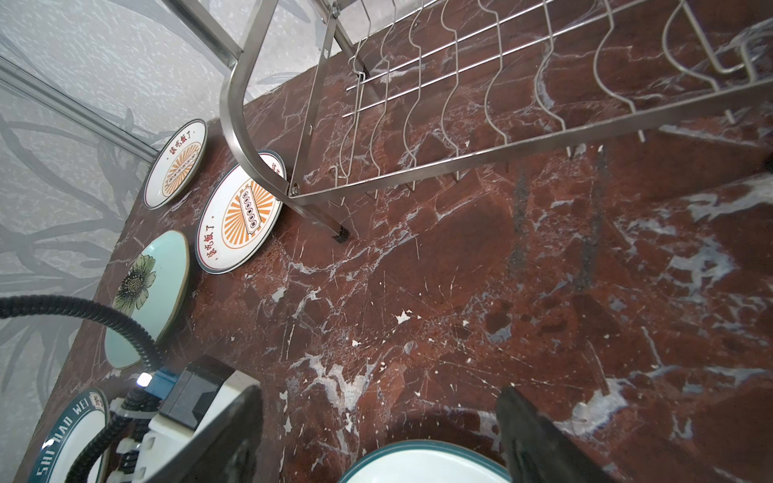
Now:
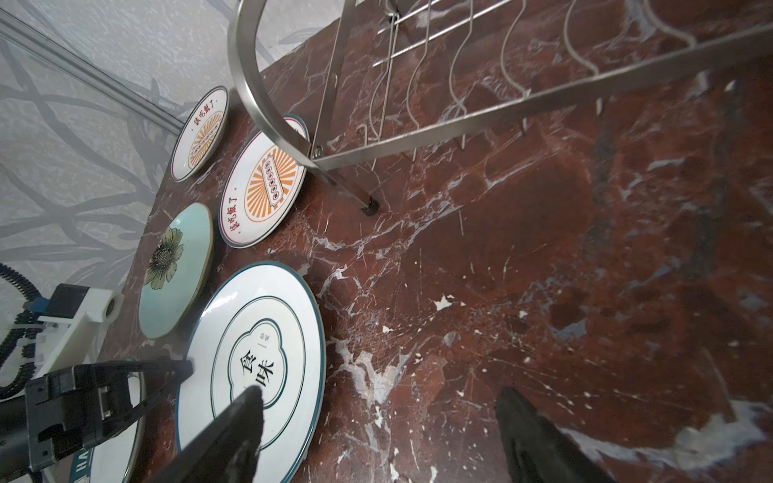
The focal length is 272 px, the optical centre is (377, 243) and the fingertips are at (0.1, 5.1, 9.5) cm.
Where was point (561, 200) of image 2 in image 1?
[492, 230]
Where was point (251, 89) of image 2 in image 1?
[237, 136]
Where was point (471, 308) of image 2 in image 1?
[426, 320]
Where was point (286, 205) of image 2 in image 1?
[263, 233]
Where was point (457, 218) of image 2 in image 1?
[414, 245]
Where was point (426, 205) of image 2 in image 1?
[388, 233]
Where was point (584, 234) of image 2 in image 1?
[509, 257]
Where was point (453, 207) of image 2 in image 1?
[411, 235]
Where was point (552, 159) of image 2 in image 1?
[485, 197]
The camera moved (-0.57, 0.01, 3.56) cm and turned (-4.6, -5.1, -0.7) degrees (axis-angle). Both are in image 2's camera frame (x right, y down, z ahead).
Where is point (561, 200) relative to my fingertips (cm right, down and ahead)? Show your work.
In image 1: (492, 230)
Lens distortion: small
Without the rotation = (492, 230) rotated by (4.6, 5.1, 0.7) degrees = (523, 209)
Disparity in x = 523 - 561 = -38 px
Pixels from centre = 523 - 377 = 146 px
Depth = (focal length * move right - pixels from centre * move ahead) / disparity = (272 * (-0.57) - 146 * 3.56) / (-38) = (-155.04 - 519.76) / (-38) = -674.8 / (-38) = 17.8 cm
Right of the camera: about 12.1 cm
Down from the camera: about -2.6 cm
From the fingertips = (right, down, depth) - fingertips = (12.1, -2.6, 17.8) - (0.1, 5.1, 9.5) = (12.0, -7.7, 8.3) cm
Is that point where the fingertips would close? no
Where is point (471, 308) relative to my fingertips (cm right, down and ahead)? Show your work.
In image 1: (426, 320)
Lens distortion: small
Without the rotation = (426, 320) rotated by (4.6, 5.1, 0.7) degrees = (449, 299)
Disparity in x = 449 - 471 = -22 px
Pixels from centre = 449 - 377 = 72 px
Depth = (focal length * move right - pixels from centre * move ahead) / disparity = (272 * (-0.57) - 72 * 3.56) / (-22) = (-155.04 - 256.32) / (-22) = -411.36 / (-22) = 18.7 cm
Right of the camera: about 6.5 cm
Down from the camera: about 4.2 cm
From the fingertips = (right, down, depth) - fingertips = (6.5, 4.2, 18.7) - (0.1, 5.1, 9.5) = (6.4, -0.9, 9.2) cm
Is that point where the fingertips would close? no
